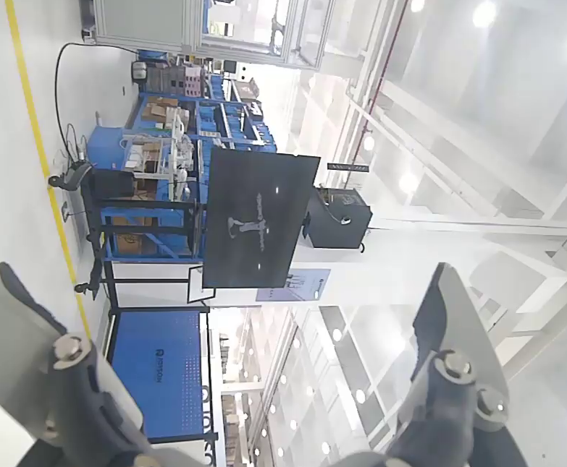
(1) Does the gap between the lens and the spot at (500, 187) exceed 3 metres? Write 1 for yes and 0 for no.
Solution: 1
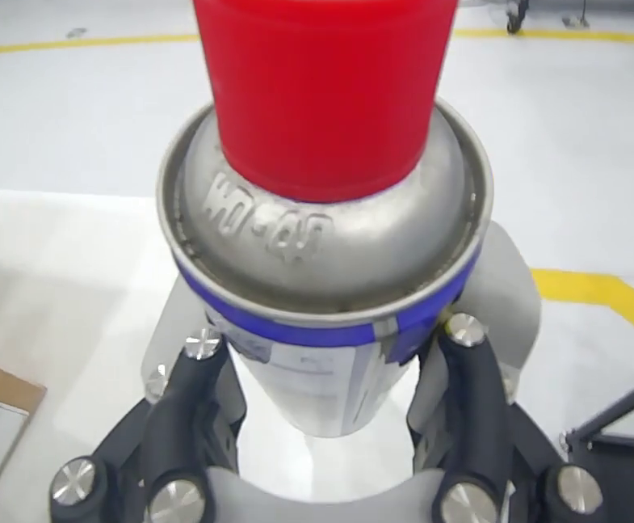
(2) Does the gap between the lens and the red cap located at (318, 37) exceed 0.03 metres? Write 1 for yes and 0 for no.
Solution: 1
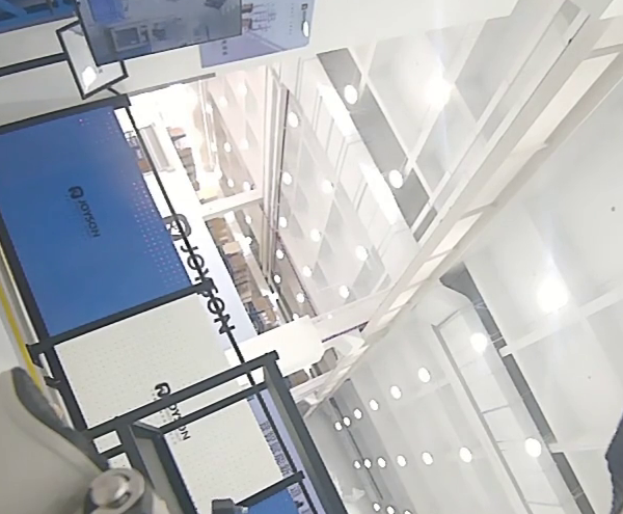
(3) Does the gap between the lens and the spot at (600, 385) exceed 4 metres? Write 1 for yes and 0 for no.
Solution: 1
